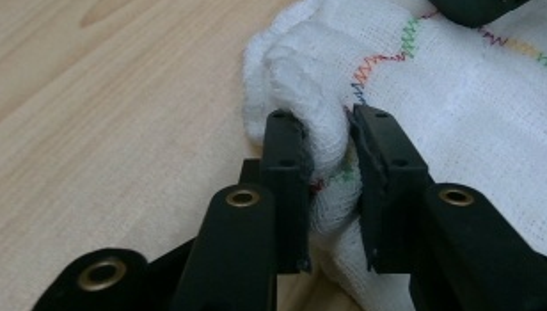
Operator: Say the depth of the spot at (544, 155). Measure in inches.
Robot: That's 4 inches.
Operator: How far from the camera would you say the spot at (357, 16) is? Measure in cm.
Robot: 11 centimeters.
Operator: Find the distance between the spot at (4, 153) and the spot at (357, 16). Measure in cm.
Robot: Roughly 11 centimeters in a straight line.
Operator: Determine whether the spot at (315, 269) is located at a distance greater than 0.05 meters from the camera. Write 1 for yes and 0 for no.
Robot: 1
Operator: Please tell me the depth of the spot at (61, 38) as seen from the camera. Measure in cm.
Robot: About 13 centimeters from the camera.
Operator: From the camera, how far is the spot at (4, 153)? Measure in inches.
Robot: Close to 5 inches.
